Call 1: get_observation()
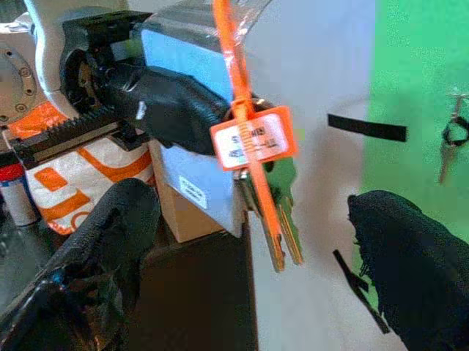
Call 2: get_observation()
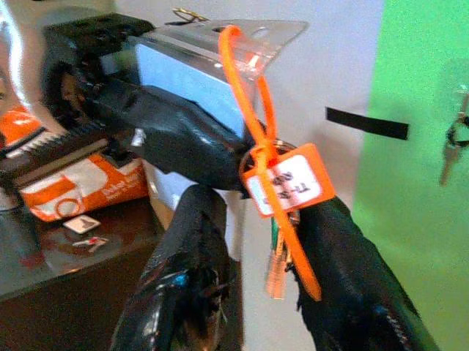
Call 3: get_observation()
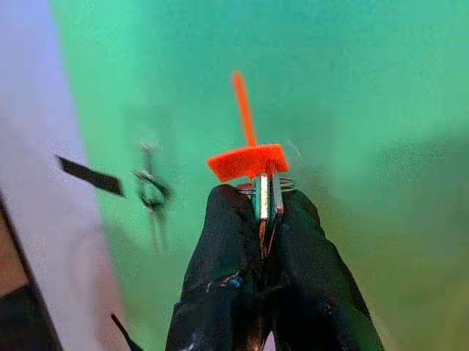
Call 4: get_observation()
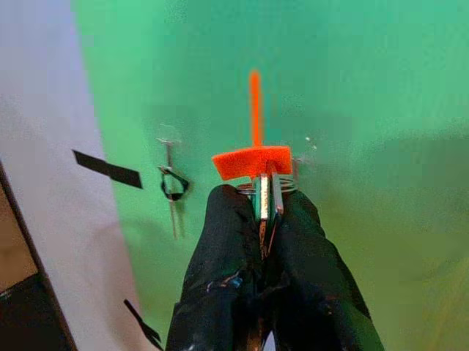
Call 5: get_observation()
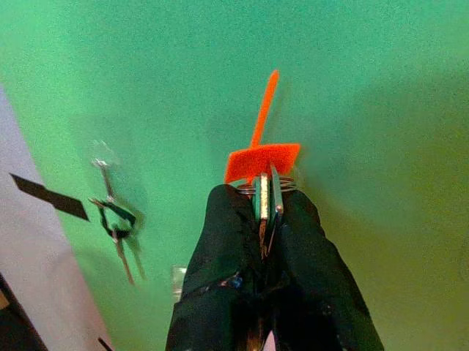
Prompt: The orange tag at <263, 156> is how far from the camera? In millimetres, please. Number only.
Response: 98

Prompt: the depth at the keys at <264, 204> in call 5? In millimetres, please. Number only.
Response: 88

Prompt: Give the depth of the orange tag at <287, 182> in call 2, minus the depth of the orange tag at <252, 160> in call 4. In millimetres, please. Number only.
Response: -27

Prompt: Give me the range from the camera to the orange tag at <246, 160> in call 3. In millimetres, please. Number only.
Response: 99

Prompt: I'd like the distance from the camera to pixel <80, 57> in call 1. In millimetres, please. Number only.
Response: 139

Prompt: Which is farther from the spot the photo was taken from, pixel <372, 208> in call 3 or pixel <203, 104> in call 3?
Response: pixel <203, 104> in call 3

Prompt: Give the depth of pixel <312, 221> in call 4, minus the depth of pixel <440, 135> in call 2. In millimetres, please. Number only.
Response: -194

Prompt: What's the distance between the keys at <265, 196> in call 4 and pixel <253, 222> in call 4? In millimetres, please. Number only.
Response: 11

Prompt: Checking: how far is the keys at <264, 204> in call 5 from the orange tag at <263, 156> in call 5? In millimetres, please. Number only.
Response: 18

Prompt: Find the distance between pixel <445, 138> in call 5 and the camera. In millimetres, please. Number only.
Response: 81

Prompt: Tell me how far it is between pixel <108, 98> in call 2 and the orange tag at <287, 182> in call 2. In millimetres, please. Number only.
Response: 75

